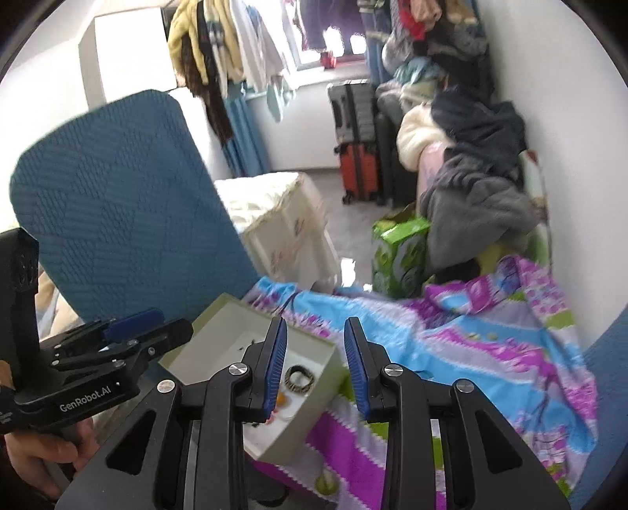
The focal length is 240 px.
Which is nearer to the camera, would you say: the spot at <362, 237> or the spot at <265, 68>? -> The spot at <265, 68>
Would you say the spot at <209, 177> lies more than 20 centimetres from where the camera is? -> Yes
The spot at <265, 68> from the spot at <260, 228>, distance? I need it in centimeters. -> 93.2 centimetres
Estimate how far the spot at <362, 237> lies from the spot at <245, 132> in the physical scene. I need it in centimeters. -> 160.3 centimetres
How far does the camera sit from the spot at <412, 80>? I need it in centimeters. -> 92.7 centimetres
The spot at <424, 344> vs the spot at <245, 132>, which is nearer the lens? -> The spot at <424, 344>
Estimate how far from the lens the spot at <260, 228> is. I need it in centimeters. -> 59.3 centimetres
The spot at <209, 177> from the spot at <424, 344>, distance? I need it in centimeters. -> 48.4 centimetres
